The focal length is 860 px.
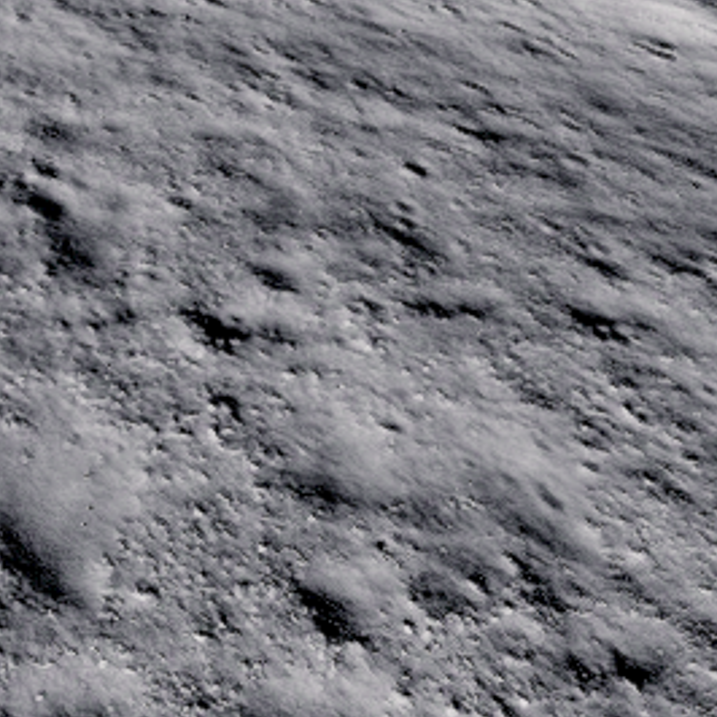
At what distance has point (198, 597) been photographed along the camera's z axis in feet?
22.5

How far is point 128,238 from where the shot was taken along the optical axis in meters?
9.96

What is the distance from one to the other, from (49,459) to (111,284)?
245 cm

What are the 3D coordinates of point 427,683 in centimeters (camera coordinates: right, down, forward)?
(47, 231, 665)

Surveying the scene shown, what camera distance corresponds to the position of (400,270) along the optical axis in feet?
33.3

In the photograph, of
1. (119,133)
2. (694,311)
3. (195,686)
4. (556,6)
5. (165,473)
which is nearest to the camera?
(195,686)

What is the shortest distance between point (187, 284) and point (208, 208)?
59.8 inches

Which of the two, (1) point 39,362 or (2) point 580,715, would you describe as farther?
(1) point 39,362

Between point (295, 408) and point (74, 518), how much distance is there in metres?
2.27

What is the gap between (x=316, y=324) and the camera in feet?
30.5

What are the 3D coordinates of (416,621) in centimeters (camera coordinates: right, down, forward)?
(42, 198, 699)

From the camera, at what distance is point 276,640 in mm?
6718

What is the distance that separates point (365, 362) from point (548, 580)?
9.11ft

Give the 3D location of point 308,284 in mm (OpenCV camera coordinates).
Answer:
(-596, -886, 9767)

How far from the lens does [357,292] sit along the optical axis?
9774mm

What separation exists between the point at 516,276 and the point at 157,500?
511cm

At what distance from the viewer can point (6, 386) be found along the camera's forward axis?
811cm

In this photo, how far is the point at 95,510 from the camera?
729cm

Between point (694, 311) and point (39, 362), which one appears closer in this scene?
point (39, 362)

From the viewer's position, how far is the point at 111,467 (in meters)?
7.62

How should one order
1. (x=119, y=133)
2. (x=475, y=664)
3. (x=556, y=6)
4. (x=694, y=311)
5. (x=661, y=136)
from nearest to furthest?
1. (x=475, y=664)
2. (x=694, y=311)
3. (x=119, y=133)
4. (x=661, y=136)
5. (x=556, y=6)

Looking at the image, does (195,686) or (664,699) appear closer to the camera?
(195,686)

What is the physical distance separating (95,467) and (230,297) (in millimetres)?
2612
